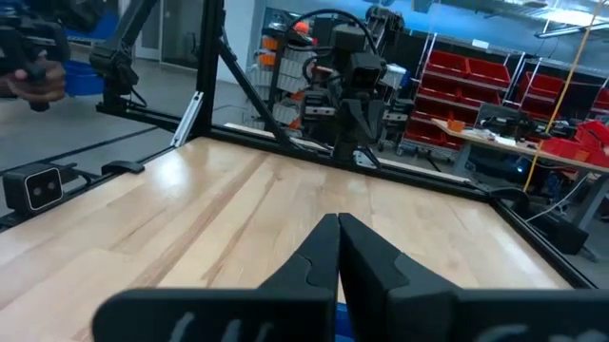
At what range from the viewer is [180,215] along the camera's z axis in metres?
0.424

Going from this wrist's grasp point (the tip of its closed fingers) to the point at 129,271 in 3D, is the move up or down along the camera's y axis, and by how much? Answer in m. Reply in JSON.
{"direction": "down", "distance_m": 0.083}

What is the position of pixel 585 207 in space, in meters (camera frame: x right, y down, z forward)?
(2.320, 0.294, 2.522)

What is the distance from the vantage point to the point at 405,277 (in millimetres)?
61

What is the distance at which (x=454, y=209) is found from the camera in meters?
0.641

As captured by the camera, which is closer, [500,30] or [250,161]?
[250,161]

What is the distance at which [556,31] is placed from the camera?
3752 millimetres

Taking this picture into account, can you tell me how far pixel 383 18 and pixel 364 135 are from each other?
372 millimetres

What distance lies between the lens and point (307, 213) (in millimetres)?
503

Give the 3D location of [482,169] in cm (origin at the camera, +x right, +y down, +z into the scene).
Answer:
(164.1, -2.3, 283.1)

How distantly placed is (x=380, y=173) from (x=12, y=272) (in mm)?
639

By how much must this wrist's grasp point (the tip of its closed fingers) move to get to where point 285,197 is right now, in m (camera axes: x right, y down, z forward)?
(-0.045, 0.025, 0.433)

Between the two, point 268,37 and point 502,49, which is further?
point 502,49

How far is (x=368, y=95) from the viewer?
490 millimetres

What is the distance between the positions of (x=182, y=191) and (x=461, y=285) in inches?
16.88

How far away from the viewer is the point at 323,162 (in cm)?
73.9

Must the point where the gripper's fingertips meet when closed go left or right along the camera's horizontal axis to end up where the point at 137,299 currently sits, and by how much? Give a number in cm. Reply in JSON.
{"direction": "left", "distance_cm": 3.0}

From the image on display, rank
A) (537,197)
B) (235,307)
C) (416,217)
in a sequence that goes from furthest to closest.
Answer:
(537,197)
(416,217)
(235,307)

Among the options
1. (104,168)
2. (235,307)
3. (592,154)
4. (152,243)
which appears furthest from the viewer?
(592,154)

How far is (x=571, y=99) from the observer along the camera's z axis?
3255 millimetres

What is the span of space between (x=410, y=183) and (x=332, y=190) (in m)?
0.226

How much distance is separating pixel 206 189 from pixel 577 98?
4155 mm

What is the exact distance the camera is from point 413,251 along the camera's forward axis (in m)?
0.461

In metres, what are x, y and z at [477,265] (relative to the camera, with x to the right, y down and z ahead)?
(0.258, 0.140, 0.459)

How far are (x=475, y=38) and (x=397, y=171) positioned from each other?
4059 millimetres

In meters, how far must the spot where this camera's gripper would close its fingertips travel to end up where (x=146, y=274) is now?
0.282

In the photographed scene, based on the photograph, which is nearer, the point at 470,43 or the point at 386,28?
the point at 386,28
